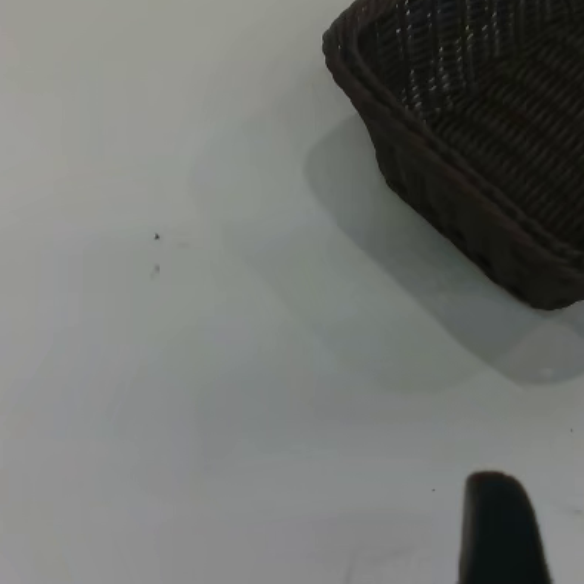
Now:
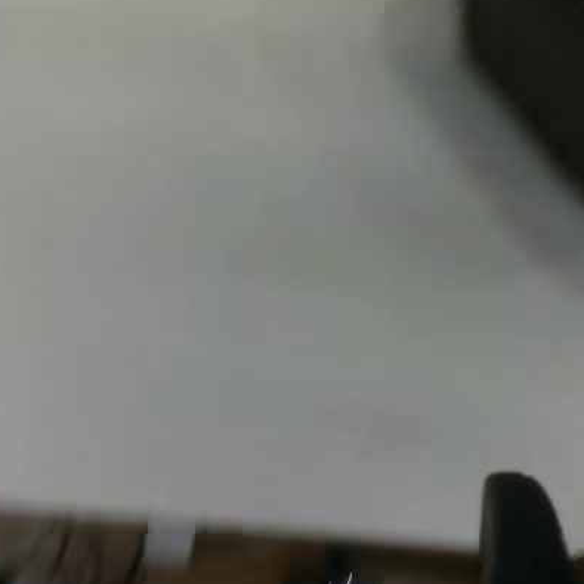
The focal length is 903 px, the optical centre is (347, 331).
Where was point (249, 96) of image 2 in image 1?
[190, 260]
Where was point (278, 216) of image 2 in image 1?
[231, 362]
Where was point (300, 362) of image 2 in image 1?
[270, 495]
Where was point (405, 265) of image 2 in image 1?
[356, 386]
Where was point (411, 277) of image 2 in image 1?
[363, 396]
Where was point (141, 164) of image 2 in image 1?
[97, 337]
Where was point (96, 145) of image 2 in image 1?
[54, 327]
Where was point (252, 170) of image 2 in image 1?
[201, 325]
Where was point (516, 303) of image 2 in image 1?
[466, 404]
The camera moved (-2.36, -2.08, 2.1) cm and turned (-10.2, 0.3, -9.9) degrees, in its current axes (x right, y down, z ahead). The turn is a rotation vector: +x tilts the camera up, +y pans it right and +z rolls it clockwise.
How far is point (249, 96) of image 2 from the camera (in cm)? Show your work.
In image 1: (190, 260)
Lens distortion: small
With the camera's turn undone = (190, 260) rotated by (10.2, -0.3, 9.9) degrees = (209, 67)
Disparity in x = 209 - 249 = -40 px
Pixels from centre = 209 - 347 = -138 px
Depth = (focal length * move right - pixels from centre * move ahead) / disparity = (903 * (-2.36) - (-138) * 2.1) / (-40) = (-2131.08 - (-289.8)) / (-40) = -1841.28 / (-40) = 46.0 cm
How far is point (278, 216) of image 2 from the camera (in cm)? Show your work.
In image 1: (231, 362)
Lens distortion: small
With the camera's turn undone = (231, 362) rotated by (10.2, -0.3, 9.9) degrees = (235, 180)
Disparity in x = 235 - 278 = -43 px
Pixels from centre = 235 - 347 = -112 px
Depth = (focal length * move right - pixels from centre * move ahead) / disparity = (903 * (-2.36) - (-112) * 2.1) / (-43) = (-2131.08 - (-235.2)) / (-43) = -1895.88 / (-43) = 44.1 cm
